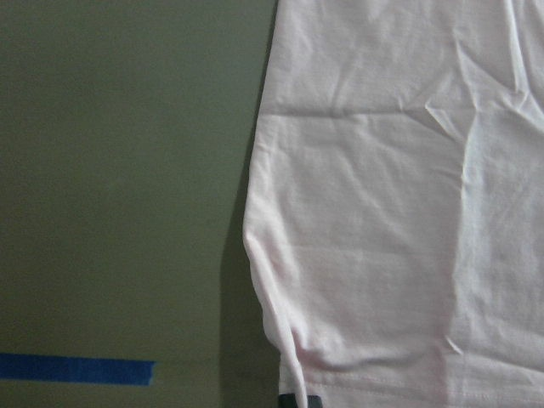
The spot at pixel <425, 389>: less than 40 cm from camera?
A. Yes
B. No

A

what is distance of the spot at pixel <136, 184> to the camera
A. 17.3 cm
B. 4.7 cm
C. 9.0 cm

A

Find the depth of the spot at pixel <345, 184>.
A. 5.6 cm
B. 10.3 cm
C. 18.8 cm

C

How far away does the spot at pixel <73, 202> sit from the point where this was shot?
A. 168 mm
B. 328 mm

A

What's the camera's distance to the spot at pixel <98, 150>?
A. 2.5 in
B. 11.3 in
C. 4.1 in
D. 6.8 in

D

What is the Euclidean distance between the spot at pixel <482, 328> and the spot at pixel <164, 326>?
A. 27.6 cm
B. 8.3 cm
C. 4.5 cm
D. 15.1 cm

D

